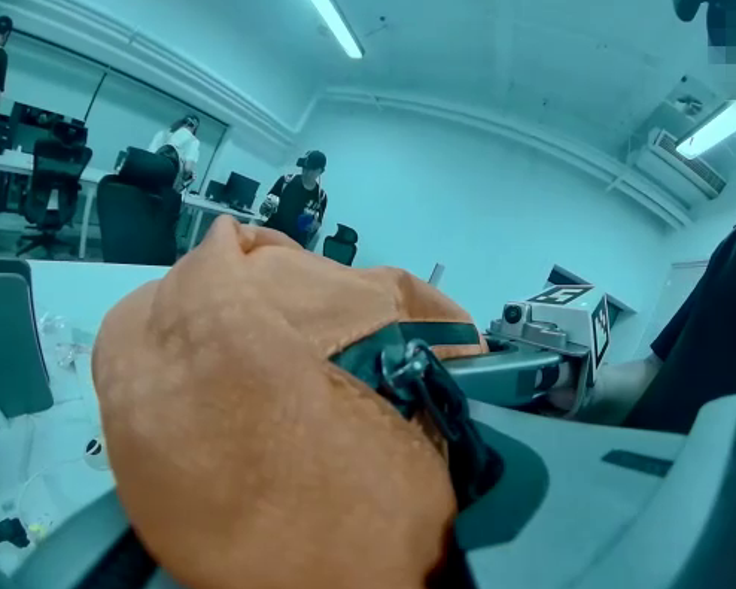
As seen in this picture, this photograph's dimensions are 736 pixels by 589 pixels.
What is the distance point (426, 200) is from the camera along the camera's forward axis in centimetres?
216.6

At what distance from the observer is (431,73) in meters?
1.81

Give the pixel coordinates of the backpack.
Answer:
(251, 449)

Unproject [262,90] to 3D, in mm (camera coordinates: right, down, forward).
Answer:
(-1335, -2373, 1995)

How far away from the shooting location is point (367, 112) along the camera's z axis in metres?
2.35

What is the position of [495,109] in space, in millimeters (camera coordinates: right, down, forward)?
(1268, -1921, 1663)

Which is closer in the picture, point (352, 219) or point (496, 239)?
point (496, 239)

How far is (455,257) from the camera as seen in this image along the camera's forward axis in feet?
6.88

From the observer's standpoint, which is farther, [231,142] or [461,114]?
[231,142]

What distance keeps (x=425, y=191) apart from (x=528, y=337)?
233.1 cm

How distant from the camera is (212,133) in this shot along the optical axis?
2.29m

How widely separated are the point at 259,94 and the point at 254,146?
0.79 metres

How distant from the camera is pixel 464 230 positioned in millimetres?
2048

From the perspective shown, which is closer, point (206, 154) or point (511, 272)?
point (511, 272)

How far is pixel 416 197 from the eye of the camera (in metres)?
2.20

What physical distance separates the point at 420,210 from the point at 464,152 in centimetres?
80.4

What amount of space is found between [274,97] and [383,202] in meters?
1.97

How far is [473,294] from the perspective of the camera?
6.735ft
